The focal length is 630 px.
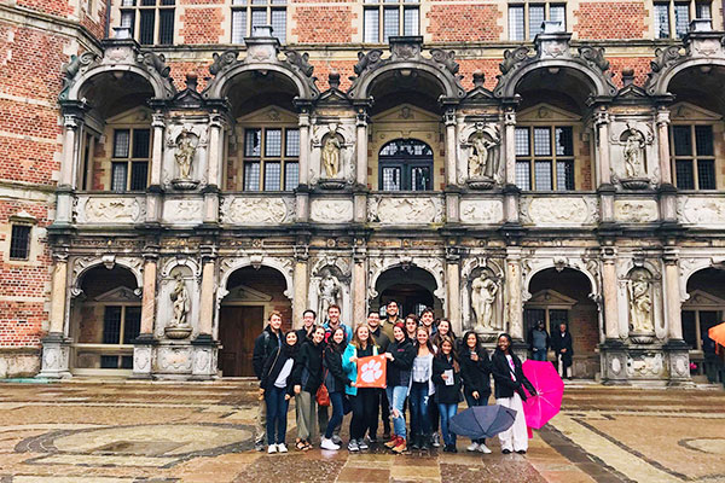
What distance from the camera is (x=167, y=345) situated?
1630 centimetres

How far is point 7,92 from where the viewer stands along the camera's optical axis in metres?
17.3

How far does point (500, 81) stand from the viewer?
56.0 feet

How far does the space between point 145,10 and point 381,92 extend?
27.6ft

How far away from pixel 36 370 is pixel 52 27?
952 centimetres

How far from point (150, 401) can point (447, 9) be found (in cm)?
1446

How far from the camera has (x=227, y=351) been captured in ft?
58.8

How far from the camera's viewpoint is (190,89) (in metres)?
17.4

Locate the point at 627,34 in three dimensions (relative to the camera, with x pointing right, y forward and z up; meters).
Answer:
(8.09, 19.33, 6.32)

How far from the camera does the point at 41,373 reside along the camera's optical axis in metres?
16.4

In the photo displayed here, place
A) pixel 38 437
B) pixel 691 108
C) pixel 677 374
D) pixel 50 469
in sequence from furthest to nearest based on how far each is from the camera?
pixel 691 108 → pixel 677 374 → pixel 38 437 → pixel 50 469

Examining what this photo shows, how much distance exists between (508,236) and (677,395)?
17.3 feet

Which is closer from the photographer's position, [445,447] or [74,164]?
[445,447]

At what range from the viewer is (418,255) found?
16.5 m

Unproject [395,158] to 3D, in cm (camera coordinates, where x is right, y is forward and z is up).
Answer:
(99, 1894, 247)

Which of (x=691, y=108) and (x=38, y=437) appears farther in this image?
(x=691, y=108)

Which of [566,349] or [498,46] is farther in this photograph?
[498,46]

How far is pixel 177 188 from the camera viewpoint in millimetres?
17078

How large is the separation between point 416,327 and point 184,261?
10160mm

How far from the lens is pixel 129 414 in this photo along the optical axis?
35.1 ft

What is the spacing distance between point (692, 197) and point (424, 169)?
7218mm

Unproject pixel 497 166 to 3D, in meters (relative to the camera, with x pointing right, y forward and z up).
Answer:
(3.59, 16.88, 2.01)

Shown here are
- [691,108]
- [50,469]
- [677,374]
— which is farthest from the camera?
[691,108]
